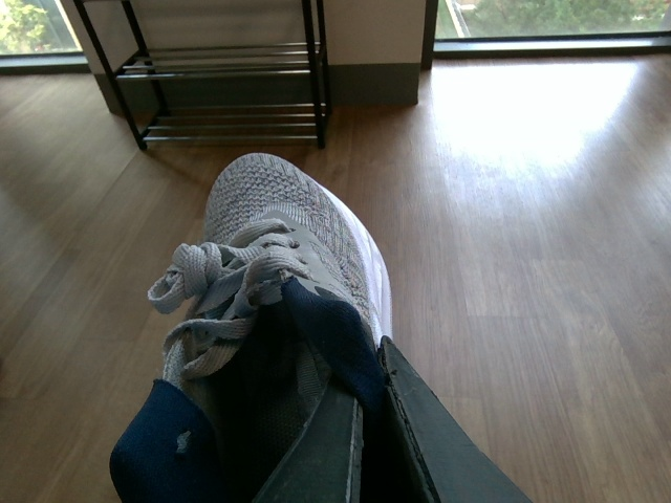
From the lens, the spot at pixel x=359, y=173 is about 100.0 cm away.
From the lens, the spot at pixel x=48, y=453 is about 57.6 cm away.
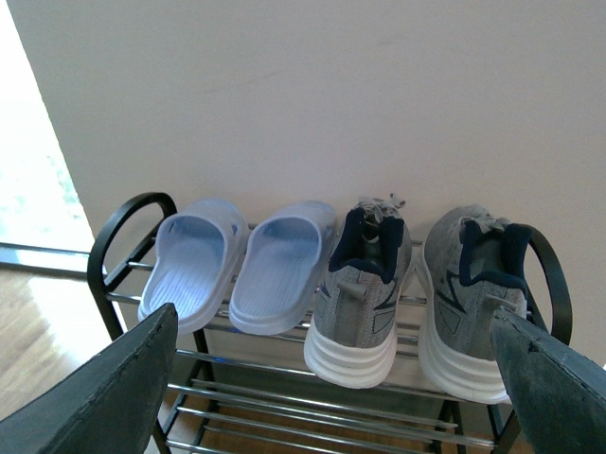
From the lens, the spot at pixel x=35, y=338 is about 112.6 cm away.
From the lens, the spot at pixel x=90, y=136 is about 57.0 cm away.
